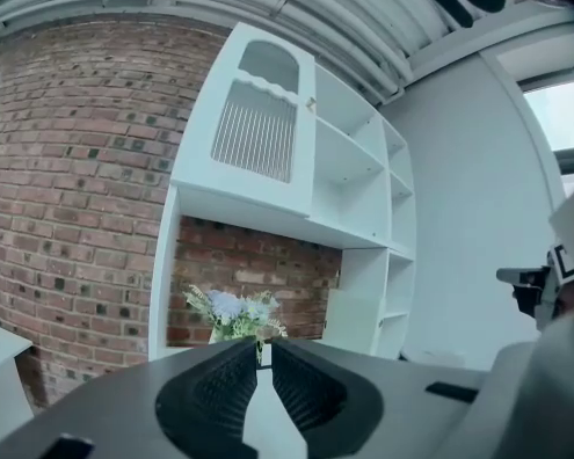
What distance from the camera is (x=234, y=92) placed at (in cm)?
36.4

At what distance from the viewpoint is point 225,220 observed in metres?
0.541

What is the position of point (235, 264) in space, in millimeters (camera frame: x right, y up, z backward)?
(-196, -136, -645)

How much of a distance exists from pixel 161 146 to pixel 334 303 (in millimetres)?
955

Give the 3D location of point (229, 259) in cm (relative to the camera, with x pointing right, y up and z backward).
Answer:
(-22.0, -11.1, -63.4)

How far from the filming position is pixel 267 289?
704mm

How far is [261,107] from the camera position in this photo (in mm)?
399

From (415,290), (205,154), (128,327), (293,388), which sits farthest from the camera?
(415,290)

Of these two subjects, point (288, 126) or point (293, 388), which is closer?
point (293, 388)

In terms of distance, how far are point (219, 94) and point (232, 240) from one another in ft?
1.569

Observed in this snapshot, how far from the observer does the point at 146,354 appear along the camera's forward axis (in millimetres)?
414

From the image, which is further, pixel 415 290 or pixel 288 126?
pixel 415 290

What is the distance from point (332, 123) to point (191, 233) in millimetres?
889

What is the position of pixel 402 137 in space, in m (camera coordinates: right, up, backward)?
(0.983, 0.784, -1.301)

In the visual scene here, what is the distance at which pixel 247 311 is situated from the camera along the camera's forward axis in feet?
1.215

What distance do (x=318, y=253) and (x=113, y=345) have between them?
3.165 ft

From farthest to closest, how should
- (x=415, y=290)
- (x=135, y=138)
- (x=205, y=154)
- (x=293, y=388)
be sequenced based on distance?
(x=415, y=290)
(x=135, y=138)
(x=205, y=154)
(x=293, y=388)

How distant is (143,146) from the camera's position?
0.507 meters

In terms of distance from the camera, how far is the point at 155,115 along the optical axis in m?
0.538

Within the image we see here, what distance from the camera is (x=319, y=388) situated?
5.9 centimetres

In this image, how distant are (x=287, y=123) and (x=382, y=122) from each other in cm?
68.3

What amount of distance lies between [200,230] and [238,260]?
0.186 meters

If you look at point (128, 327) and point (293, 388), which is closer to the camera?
point (293, 388)
